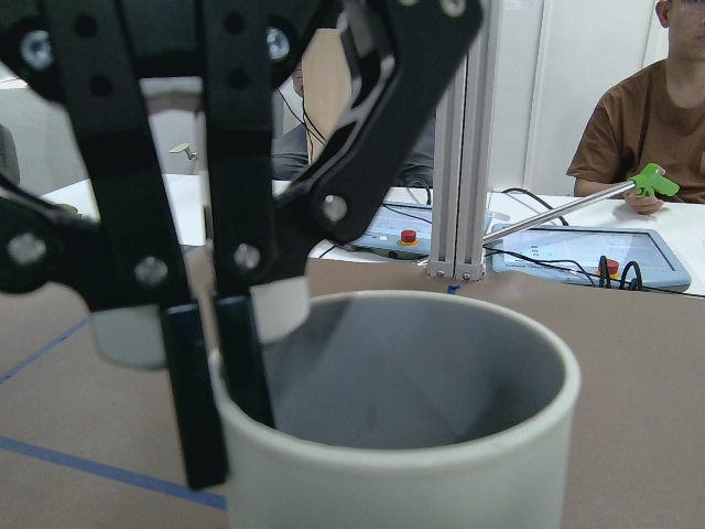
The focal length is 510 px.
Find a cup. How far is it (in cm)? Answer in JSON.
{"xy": [422, 405], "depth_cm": 17.3}
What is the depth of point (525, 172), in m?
2.452
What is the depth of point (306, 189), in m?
0.119
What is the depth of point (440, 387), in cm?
17.0
